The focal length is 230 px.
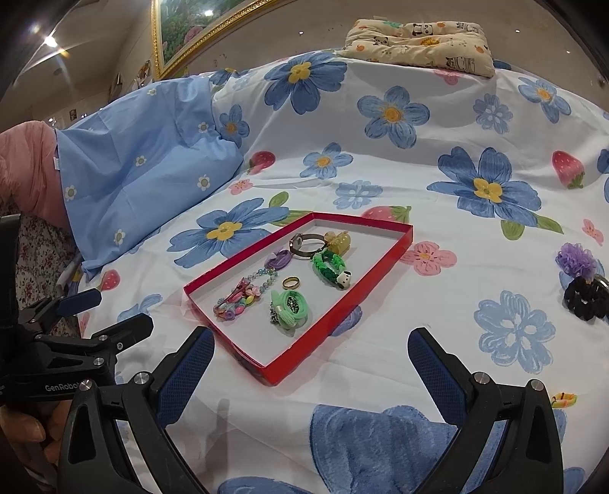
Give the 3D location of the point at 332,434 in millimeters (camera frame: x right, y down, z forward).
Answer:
(14, 107, 115)

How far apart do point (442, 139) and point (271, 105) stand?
1.656 feet

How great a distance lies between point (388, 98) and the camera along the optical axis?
460mm

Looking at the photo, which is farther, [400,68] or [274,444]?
[400,68]

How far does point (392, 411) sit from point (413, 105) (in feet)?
2.011

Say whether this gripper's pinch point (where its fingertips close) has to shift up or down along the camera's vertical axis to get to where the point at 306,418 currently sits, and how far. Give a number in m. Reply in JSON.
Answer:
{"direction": "down", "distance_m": 0.063}

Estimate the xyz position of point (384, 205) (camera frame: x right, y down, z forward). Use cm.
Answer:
(14.9, -11.1, 44.1)

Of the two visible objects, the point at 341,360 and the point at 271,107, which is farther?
the point at 271,107

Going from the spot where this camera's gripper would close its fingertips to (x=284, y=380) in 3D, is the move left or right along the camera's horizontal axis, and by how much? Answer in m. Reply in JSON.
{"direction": "left", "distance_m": 0.022}

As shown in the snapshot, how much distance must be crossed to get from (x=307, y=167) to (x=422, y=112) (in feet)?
1.146

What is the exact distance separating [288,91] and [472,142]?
1.708ft

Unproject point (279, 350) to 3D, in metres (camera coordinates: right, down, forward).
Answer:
(-0.029, 0.087, 0.215)

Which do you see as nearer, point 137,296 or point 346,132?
point 137,296

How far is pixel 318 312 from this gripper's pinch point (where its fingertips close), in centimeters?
12.5

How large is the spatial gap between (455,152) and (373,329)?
1.605ft

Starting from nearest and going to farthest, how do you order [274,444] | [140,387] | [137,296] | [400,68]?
[140,387] < [274,444] < [137,296] < [400,68]

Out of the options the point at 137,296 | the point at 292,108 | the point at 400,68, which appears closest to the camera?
the point at 137,296

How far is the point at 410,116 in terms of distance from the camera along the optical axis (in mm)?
459

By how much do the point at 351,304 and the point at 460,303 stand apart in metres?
0.123

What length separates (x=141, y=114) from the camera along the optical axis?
1.893 ft

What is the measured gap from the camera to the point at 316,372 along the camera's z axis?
0.604 ft

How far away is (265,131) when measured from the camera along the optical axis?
66.2cm

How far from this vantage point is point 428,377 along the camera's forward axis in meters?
0.083

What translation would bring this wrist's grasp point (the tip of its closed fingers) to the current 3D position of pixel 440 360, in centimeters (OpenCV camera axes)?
(5.1, 0.3, -5.3)

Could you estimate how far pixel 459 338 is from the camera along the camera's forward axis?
0.179 meters

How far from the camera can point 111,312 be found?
0.958 feet

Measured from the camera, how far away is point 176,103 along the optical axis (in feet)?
2.207
